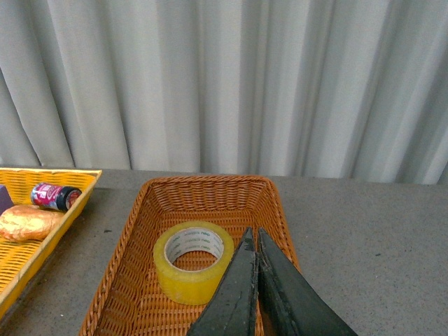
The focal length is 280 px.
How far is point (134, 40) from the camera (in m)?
0.522
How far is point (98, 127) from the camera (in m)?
0.607
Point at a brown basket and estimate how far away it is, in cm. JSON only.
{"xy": [129, 304], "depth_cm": 34.9}
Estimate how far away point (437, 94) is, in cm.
57.1
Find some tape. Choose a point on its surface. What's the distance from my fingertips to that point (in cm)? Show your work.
Where the fingertips would meet: at (246, 234), depth ≈ 10.0 cm
Tape: at (169, 246), depth ≈ 38.9 cm
Forward = object depth - fingertip depth = 38.9 - 10.0 = 28.9 cm
Right of the fingertips ≈ -8.5 cm
Down from the fingertips ≈ 8.3 cm
Straight-line distance = sqrt(forward^2 + right^2 + down^2) = sqrt(28.9^2 + (-8.5)^2 + 8.3^2) = 31.2 cm
